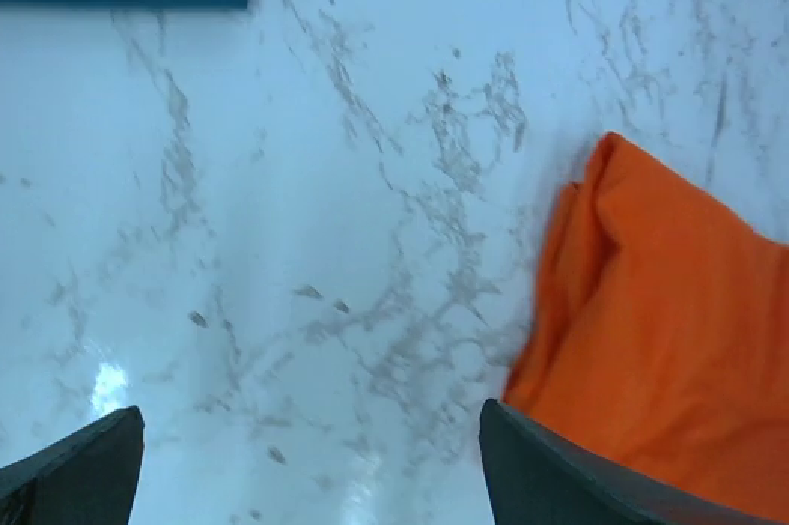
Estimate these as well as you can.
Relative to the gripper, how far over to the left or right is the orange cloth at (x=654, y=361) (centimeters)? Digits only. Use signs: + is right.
+19
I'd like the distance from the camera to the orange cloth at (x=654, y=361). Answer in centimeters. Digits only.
32
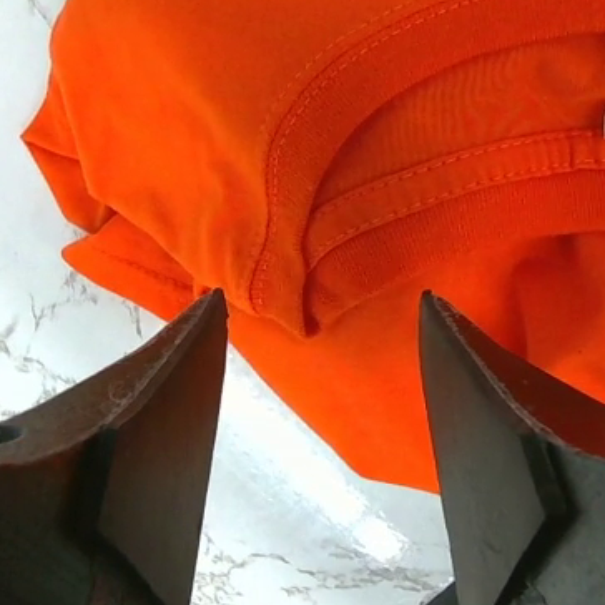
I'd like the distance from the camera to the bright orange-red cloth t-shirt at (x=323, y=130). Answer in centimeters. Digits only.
16
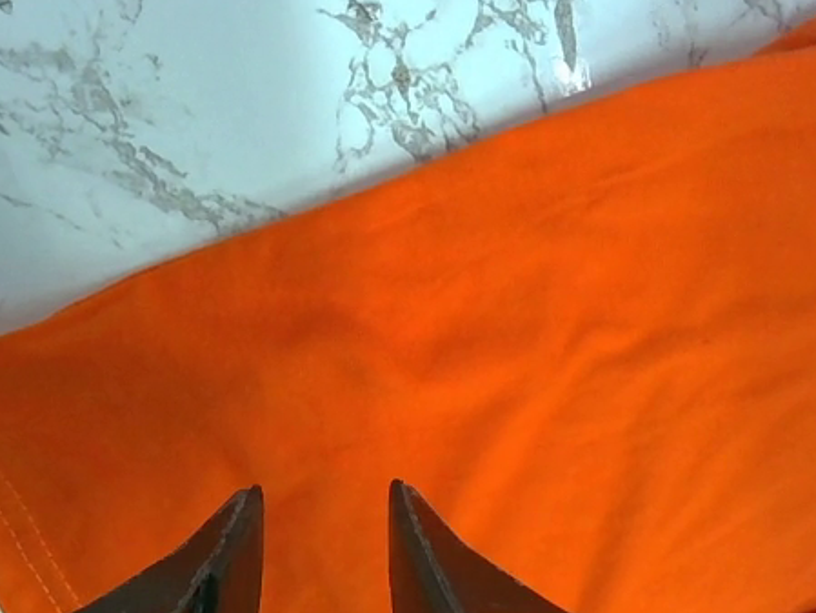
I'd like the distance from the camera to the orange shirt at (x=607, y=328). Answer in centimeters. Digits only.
22
